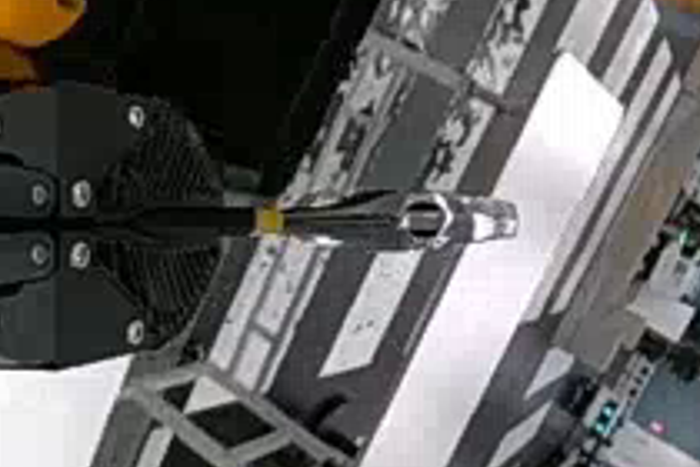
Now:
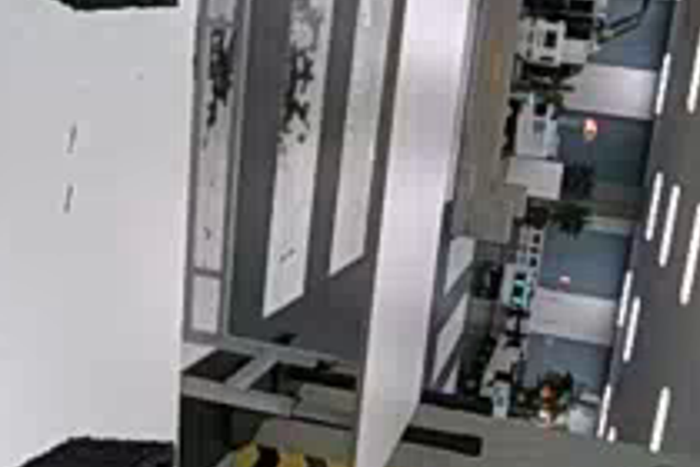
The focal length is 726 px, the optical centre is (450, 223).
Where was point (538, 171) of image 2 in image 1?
[665, 309]
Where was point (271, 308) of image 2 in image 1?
[330, 370]
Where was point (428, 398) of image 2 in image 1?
out of view
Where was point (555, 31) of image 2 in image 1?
out of view
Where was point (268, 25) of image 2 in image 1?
[418, 116]
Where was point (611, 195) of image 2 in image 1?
out of view
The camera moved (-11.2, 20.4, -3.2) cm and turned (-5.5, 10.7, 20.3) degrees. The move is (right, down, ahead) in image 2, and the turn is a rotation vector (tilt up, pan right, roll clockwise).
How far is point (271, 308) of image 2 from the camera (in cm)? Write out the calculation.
Same point in image 1: (330, 370)
Lens distortion: small
With the camera's turn undone = (330, 370) rotated by (5.5, -10.7, -20.3) degrees = (240, 362)
Shift in y = 362 - 308 = 54 px
Pixels from centre = 362 - 223 = 139 px
Depth = (focal length * move down - pixels from centre * move ahead) / shift = (726 * 20.4 - 139 * (-3.2)) / 54 = (14810.4 - (-444.8)) / 54 = 15255.2 / 54 = 282.5 cm
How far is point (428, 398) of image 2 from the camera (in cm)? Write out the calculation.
Same point in image 1: out of view, so can't triangulate
Depth ~ 293.8 cm
